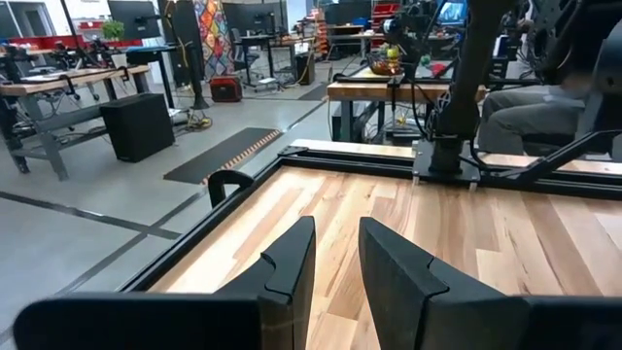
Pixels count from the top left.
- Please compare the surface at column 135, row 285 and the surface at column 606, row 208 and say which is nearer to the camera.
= surface at column 135, row 285
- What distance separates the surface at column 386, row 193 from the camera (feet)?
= 2.0
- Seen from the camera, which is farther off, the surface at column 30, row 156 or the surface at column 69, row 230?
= surface at column 30, row 156
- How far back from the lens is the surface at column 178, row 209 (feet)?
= 7.3
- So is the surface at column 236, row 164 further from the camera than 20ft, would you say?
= No.
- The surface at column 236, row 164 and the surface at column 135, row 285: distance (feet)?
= 8.4
